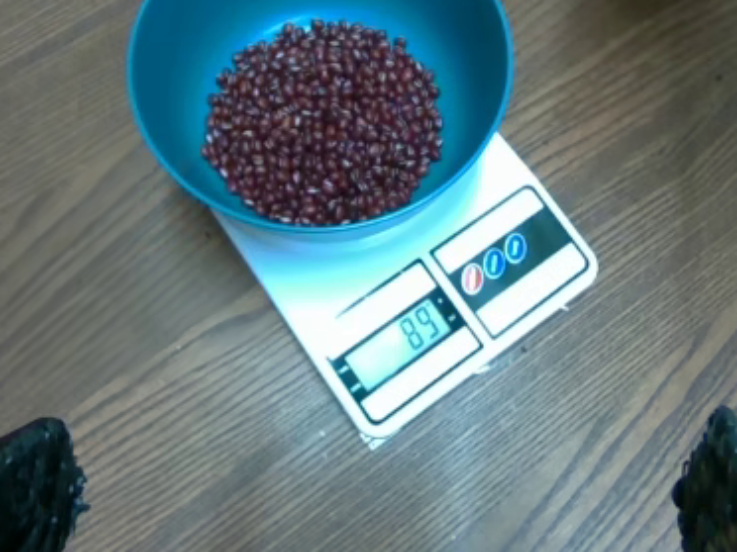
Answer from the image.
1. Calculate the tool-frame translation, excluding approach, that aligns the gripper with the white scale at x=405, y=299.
The in-plane displacement from the gripper axis to the white scale at x=405, y=299 amounts to 0.7 centimeters to the right and 10.4 centimeters down.
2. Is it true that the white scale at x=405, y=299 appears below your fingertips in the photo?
No.
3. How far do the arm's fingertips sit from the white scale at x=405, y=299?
The separation between the fingertips and the white scale measures 23.2 centimeters.
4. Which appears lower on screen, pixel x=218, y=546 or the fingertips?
In the 2D image, pixel x=218, y=546 appears lower than the fingertips.
